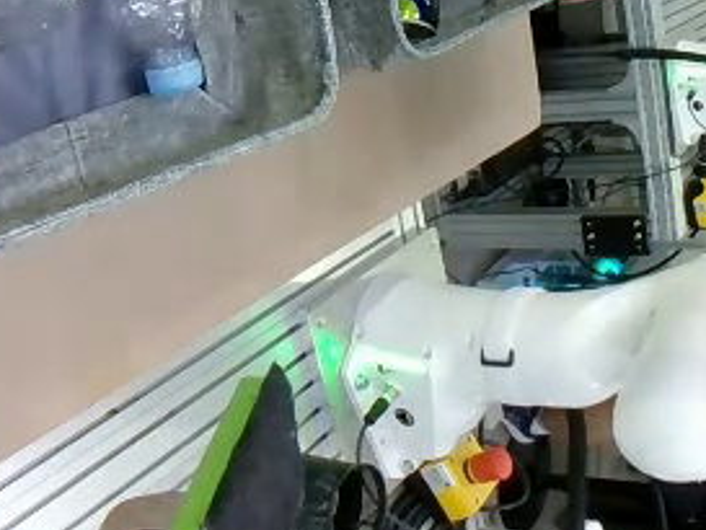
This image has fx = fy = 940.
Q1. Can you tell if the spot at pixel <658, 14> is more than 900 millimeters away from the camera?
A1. yes

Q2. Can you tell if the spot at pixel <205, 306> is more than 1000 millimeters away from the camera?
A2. no

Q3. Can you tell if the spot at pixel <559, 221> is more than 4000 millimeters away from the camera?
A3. no

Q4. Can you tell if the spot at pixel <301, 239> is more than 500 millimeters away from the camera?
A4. yes

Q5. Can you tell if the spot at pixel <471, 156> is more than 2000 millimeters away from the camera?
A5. no

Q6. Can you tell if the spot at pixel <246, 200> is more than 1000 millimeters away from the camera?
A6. no

